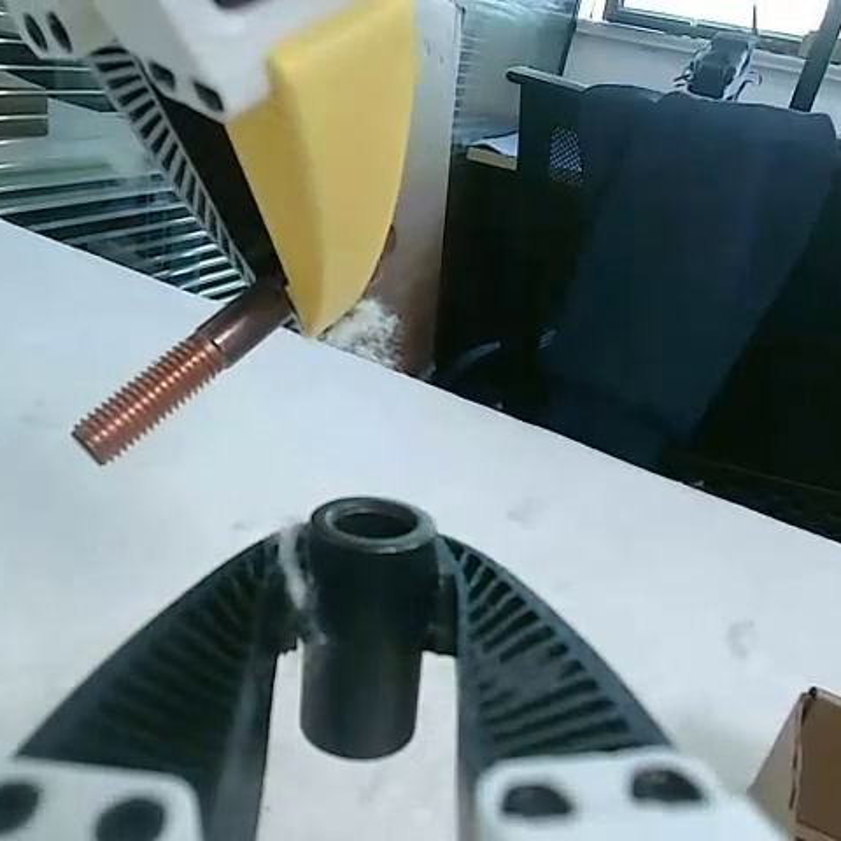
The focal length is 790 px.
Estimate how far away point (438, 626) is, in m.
0.12
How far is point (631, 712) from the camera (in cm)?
8.9
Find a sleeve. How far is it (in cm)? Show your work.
Location: (365, 614)
Edge pixels: (343, 757), (368, 497)
Size in the image = √((368 − 343)² + (757 − 497)²) = 261 px
True size ≈ 4.0 cm
Depth = focal length × true size ÷ size in the image = 790 × 4.0 ÷ 261 = 12.1 cm
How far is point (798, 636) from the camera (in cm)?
33.1
